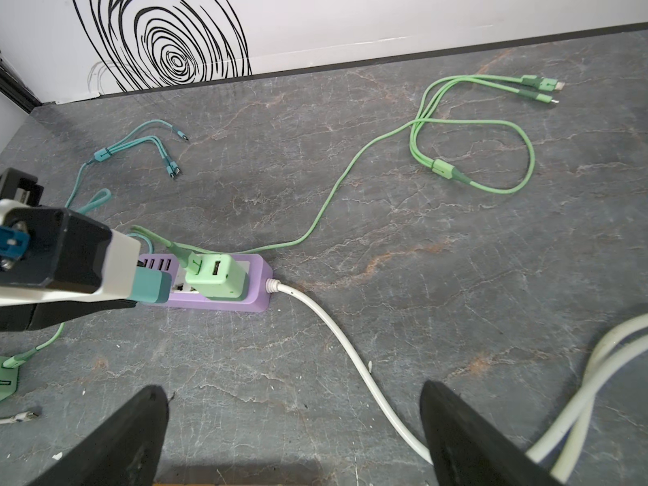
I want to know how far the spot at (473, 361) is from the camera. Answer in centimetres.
Maybe 23.7 centimetres.
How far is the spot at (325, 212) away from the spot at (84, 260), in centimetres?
Straight line: 23.7 centimetres.
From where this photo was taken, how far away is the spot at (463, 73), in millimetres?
Roughly 370 millimetres from the viewpoint.
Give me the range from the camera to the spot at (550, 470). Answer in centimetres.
Around 20.4 centimetres.
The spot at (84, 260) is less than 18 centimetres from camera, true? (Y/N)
Y.
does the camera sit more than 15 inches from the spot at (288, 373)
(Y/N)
N.
